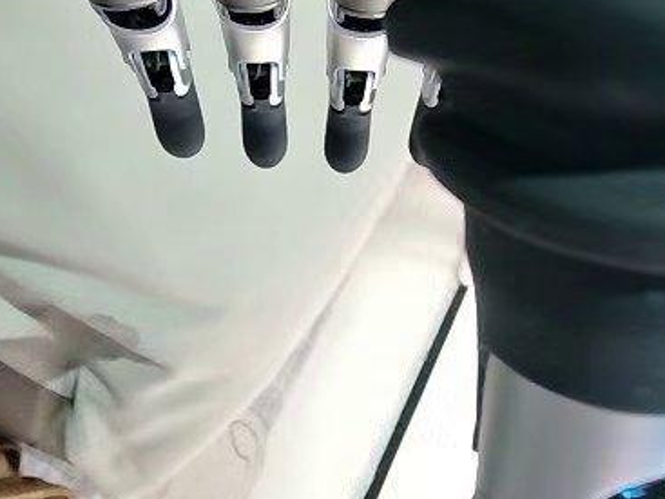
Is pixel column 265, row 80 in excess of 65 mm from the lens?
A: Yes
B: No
A
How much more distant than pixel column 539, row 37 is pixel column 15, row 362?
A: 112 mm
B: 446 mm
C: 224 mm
B
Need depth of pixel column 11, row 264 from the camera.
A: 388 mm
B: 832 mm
A
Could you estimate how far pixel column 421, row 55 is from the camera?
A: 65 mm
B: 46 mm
A
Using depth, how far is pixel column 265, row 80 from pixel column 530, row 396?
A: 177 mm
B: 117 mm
B
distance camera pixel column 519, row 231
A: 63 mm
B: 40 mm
A
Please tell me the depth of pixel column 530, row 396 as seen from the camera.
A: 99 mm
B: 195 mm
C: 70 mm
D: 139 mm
C
